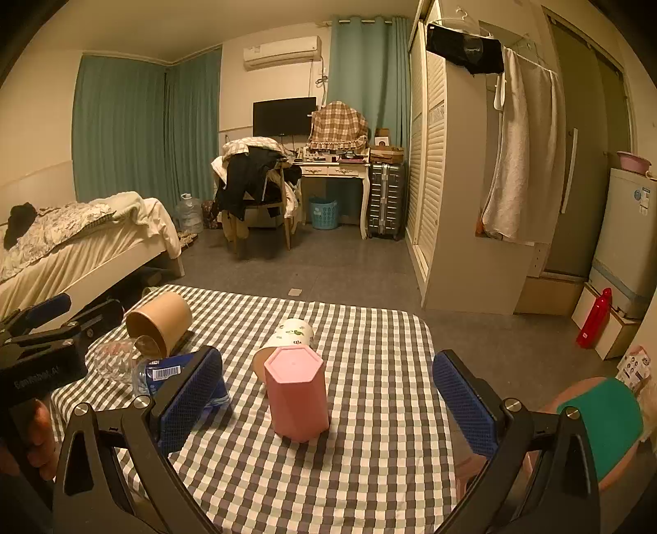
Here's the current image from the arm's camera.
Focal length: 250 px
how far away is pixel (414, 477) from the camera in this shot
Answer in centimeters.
The depth is 18.2 centimeters.
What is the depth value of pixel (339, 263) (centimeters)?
I'd say 188.3 centimeters.
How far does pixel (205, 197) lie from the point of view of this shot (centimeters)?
Approximately 305.7 centimeters.
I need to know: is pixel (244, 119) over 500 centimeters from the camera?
no
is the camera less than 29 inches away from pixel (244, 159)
no
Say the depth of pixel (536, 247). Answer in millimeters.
The depth is 1047 millimeters.
